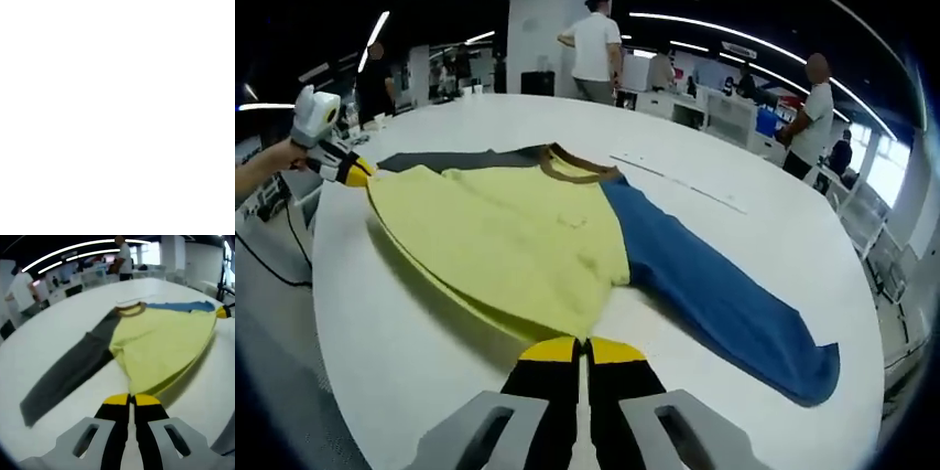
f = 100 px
how much deeper in the frame is the spot at (71, 282) than the spot at (56, 315) Answer: 1108mm.
I'd like the distance from the camera to the white desk at (43, 342). Answer: 343mm.
What's the depth of the spot at (56, 323) in this frame? Answer: 438mm.
I'd like to know the distance between the spot at (79, 339) and the white desk at (43, 342). Answer: 185mm.
I need to know which is nearer the camera, the spot at (75, 313) or the spot at (95, 322). Answer: The spot at (95, 322).
What is the depth separation between the spot at (178, 322) and the spot at (79, 339), the farther of the two? Answer: 56mm.
